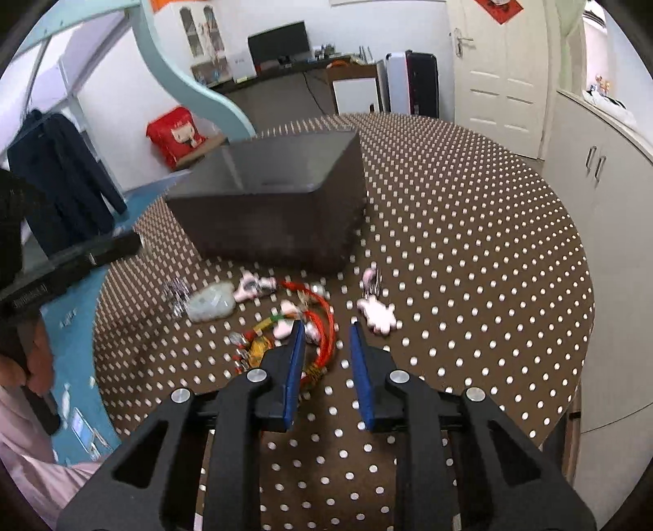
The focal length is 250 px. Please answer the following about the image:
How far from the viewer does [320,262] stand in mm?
180

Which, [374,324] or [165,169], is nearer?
[374,324]

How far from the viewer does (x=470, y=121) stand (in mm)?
1541

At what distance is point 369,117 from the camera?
0.418m

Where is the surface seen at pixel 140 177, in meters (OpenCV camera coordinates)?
(-1.312, -0.626, 1.342)

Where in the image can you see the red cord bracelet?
[322,323]

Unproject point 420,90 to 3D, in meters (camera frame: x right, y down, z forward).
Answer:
(0.606, -1.126, 1.236)

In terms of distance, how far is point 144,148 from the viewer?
1.309 m

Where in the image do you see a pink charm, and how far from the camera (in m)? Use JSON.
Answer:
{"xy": [377, 313], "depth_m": 0.151}

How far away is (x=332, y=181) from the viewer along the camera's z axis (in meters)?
0.152

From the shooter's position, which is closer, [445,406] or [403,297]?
[445,406]

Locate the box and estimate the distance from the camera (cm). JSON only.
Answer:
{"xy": [277, 208], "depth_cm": 15.0}

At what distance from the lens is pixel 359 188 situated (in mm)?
207

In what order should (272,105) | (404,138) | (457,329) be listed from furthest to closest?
(272,105) → (404,138) → (457,329)

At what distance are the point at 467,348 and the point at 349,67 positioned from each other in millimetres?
1581

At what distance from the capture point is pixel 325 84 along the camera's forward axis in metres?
1.757

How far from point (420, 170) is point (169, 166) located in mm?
1975

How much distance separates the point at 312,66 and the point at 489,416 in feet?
6.055

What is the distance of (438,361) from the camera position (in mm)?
130

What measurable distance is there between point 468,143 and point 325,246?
30.5 cm
